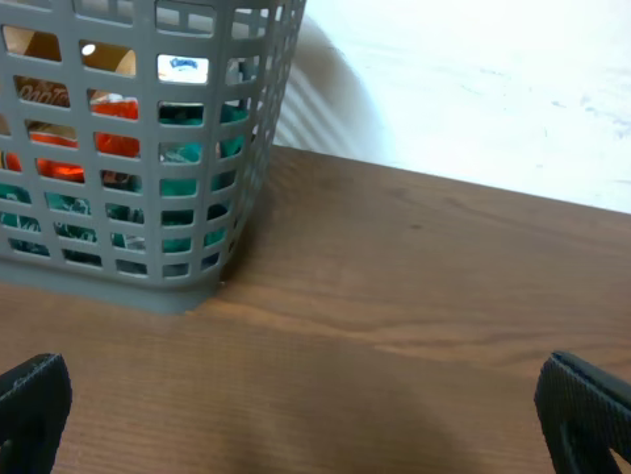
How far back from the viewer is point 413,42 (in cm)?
53.3

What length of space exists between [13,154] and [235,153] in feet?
0.418

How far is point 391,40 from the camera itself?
0.534 m

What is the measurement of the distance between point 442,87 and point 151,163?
447mm

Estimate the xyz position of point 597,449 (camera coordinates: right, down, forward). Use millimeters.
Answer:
(54, 41, 83)

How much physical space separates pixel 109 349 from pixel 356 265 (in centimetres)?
22.7

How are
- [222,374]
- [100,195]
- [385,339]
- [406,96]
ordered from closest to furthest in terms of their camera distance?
1. [100,195]
2. [222,374]
3. [385,339]
4. [406,96]

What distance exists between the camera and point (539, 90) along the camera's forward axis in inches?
21.73

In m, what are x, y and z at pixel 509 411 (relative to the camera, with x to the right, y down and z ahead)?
(0.138, 0.124, 0.304)

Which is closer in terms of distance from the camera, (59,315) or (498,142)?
(59,315)

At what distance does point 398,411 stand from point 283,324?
10.6cm

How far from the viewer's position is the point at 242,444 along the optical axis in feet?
0.824

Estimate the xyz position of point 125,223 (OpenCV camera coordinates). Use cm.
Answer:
(-11.6, -0.8, 25.7)

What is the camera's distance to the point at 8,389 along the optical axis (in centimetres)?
7.5

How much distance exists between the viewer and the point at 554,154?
59.9 cm

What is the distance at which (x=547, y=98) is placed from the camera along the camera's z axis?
0.556m

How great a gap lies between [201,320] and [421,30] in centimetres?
43.5

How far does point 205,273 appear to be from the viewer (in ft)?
0.995

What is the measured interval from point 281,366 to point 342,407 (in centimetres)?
5.0

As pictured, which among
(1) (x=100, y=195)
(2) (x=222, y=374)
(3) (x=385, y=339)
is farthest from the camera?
(3) (x=385, y=339)

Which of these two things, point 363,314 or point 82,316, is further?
point 363,314

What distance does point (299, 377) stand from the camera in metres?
0.297

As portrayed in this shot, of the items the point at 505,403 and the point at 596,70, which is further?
the point at 596,70
